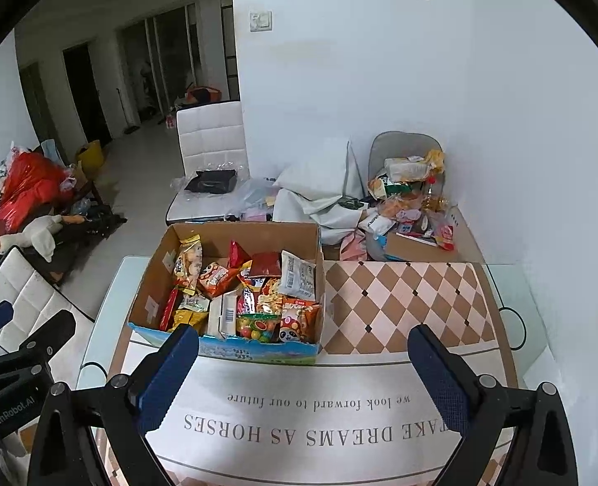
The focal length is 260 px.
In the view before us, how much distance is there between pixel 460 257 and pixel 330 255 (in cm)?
60.4

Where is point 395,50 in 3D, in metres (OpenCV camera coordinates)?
(0.372, -0.758, 0.739)

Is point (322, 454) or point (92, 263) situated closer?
point (322, 454)

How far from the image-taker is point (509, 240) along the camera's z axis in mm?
609

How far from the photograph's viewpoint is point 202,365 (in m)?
0.404

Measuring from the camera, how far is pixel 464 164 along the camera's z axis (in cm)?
87.1

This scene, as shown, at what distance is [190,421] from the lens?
0.328 m

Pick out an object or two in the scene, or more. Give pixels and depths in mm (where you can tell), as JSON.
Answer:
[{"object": "checked cloth", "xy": [403, 299], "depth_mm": 495}, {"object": "white printed band", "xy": [304, 411]}]

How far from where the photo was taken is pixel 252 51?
31.12 inches

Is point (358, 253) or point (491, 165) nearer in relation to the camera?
point (491, 165)

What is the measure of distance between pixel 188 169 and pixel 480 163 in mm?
1427

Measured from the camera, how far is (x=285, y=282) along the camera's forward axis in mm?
458

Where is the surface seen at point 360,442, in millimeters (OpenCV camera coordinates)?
(99, 319, 310)

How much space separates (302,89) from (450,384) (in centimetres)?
108.2

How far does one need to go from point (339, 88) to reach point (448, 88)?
477 mm

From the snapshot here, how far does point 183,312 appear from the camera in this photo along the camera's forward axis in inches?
17.30

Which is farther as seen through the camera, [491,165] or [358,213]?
[358,213]

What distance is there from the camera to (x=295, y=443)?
0.314m
